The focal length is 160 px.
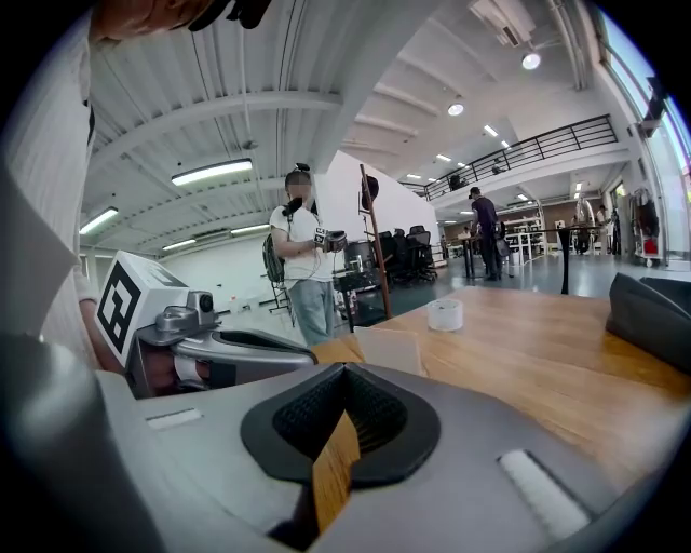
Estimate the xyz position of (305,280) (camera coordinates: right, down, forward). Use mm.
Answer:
(-267, 7, 1033)

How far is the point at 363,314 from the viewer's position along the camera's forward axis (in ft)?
6.59

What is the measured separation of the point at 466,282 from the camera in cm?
235.9

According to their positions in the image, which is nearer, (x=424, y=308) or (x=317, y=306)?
(x=424, y=308)

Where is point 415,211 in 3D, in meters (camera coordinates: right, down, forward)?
(1.839, -1.824, 3.989)

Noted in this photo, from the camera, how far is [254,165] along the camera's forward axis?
2095mm

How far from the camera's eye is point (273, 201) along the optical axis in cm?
362.8

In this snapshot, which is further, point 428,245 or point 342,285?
point 428,245

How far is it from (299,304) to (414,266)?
236.7 cm

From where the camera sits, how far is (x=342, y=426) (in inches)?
7.83

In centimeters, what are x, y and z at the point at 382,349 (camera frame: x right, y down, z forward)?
(5.2, 10.0, 21.9)

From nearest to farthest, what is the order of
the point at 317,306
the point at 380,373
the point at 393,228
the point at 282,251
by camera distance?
the point at 380,373 < the point at 282,251 < the point at 317,306 < the point at 393,228

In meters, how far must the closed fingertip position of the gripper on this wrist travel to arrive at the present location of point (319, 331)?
1.03

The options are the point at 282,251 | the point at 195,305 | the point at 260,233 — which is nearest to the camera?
the point at 195,305

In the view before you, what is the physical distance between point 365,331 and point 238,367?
16.6 cm

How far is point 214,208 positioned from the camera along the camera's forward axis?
3.00 meters

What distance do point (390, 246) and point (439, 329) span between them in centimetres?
281.9

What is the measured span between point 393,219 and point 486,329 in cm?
353.8

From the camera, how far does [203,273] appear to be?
4.09m

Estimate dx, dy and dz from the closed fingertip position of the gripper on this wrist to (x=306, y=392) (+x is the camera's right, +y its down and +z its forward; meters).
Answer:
(-0.013, 0.004, -0.035)

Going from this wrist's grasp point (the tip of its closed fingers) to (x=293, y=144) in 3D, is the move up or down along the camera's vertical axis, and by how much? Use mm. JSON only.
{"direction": "up", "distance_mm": 2020}

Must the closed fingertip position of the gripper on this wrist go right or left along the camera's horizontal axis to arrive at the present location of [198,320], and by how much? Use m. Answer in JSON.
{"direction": "left", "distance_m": 0.127}

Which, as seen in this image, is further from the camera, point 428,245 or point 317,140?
point 428,245

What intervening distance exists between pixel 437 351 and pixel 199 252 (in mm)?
6098

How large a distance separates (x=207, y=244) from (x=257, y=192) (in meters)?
2.78

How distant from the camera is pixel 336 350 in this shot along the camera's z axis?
43.9 centimetres

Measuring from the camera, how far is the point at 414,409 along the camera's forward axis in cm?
5.6
